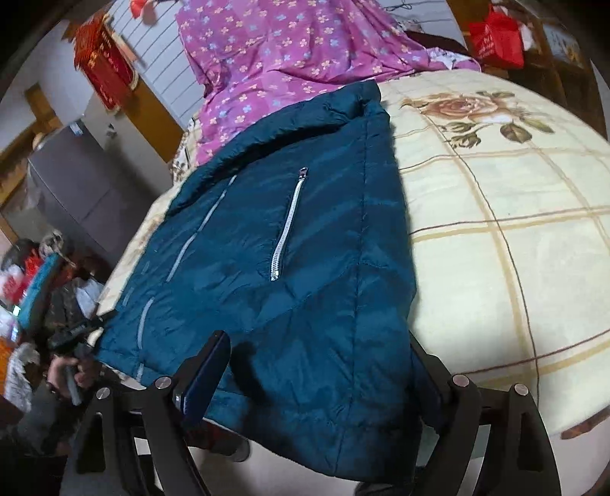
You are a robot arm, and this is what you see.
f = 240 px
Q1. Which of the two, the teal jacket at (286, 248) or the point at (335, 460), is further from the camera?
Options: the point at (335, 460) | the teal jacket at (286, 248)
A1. the teal jacket at (286, 248)

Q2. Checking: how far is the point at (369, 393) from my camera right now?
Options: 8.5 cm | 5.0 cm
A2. 8.5 cm

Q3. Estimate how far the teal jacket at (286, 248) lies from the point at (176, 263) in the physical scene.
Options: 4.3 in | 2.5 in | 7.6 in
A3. 7.6 in

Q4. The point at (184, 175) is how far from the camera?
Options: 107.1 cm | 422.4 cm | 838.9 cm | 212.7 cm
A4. 107.1 cm

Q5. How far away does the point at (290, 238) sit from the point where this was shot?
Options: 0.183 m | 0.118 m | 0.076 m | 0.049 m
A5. 0.183 m

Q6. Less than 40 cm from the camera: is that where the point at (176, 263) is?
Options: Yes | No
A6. Yes

